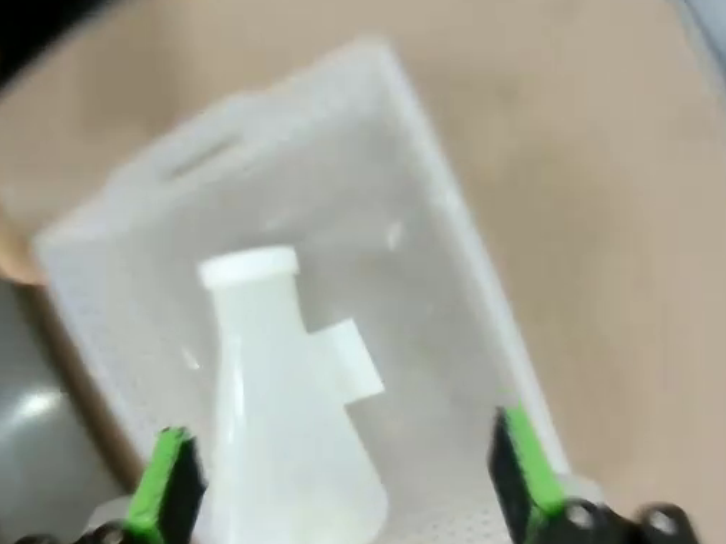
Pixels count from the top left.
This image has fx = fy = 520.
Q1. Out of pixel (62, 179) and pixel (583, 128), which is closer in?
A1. pixel (583, 128)

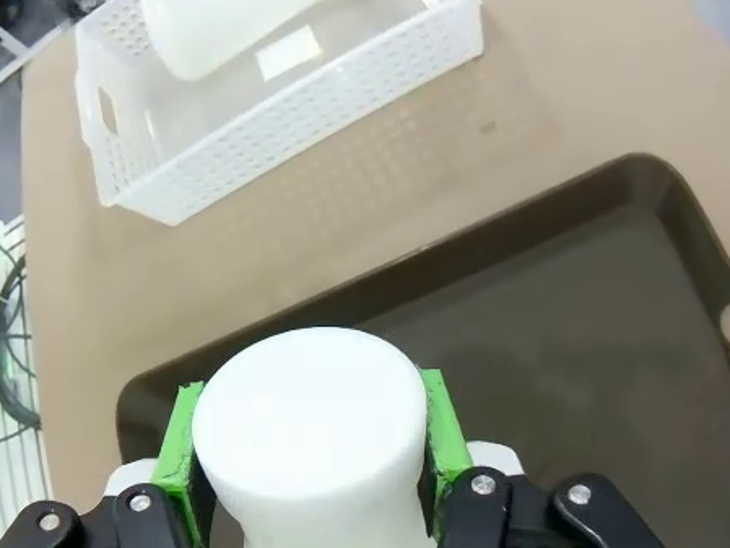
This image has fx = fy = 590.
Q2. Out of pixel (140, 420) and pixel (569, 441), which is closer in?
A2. pixel (569, 441)

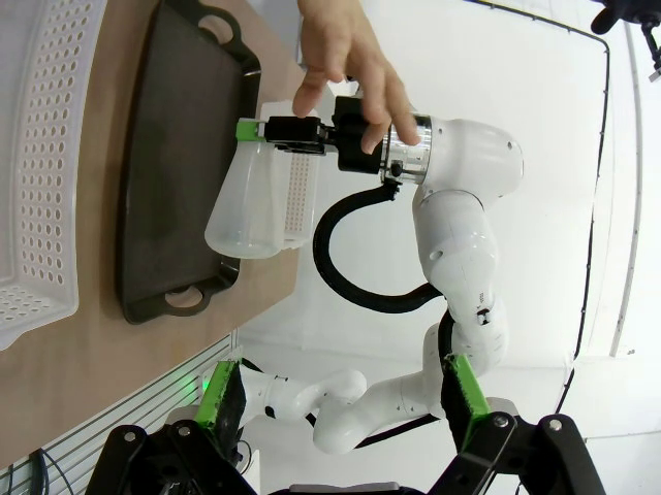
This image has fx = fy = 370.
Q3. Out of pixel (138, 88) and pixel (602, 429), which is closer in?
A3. pixel (138, 88)

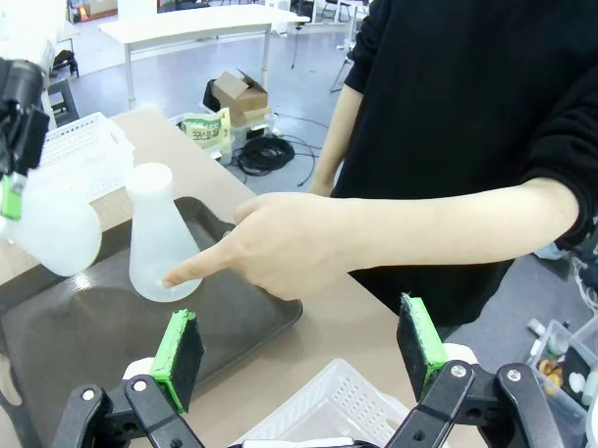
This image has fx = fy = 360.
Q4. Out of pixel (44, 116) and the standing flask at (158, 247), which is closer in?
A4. pixel (44, 116)

